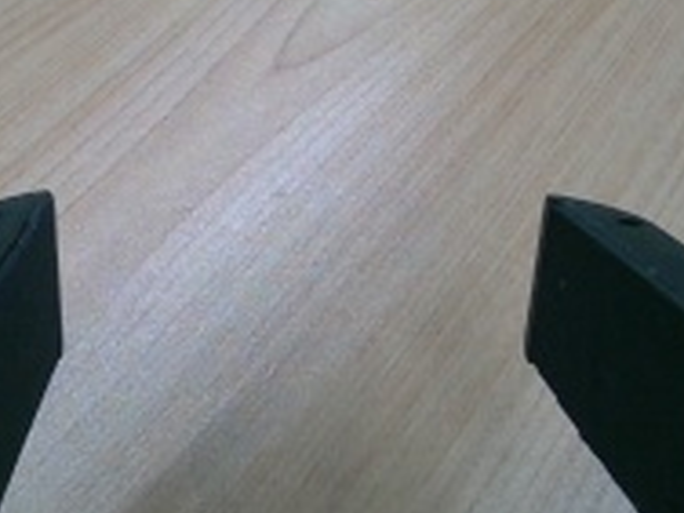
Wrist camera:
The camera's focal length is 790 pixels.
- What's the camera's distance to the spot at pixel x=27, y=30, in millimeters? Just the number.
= 170
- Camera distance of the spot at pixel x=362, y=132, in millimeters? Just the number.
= 164
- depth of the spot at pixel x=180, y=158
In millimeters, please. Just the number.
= 156
